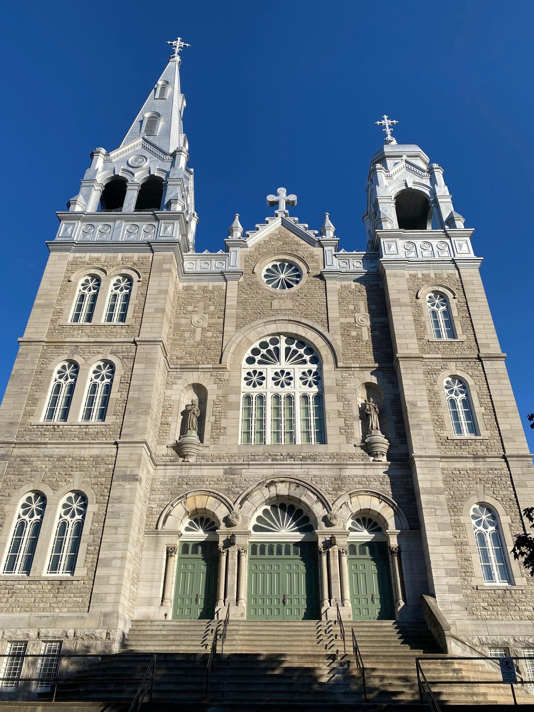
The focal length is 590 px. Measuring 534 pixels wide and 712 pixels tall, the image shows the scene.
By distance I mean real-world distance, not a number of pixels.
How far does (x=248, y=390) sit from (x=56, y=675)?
1004 cm

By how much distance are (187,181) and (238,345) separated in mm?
9857

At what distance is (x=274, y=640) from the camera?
14914 mm

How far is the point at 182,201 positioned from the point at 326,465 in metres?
12.6

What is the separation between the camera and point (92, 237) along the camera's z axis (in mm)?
23297

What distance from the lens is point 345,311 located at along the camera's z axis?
22.2 m

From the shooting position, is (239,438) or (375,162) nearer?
(239,438)

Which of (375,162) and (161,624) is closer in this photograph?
(161,624)

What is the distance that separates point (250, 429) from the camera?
19719mm

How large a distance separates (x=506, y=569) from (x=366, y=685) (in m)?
6.05

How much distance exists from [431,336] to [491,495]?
6.04 m

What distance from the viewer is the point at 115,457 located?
17516 mm

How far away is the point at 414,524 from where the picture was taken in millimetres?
17438

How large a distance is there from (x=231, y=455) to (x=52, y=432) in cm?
555

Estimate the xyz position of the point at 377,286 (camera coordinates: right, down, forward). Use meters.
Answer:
(4.26, -2.69, 22.89)

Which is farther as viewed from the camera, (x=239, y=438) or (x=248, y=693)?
(x=239, y=438)

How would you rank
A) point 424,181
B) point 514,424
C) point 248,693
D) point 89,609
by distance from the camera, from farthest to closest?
point 424,181
point 514,424
point 89,609
point 248,693

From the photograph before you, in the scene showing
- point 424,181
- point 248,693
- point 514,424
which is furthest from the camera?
point 424,181

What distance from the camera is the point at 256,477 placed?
18344 millimetres

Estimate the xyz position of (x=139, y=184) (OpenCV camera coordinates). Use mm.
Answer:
(-5479, -7414, 25656)

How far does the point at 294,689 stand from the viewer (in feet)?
40.3

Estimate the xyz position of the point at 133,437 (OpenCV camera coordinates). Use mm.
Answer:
(-3996, 2429, 17828)

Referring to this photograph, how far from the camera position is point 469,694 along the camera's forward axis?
12164 millimetres
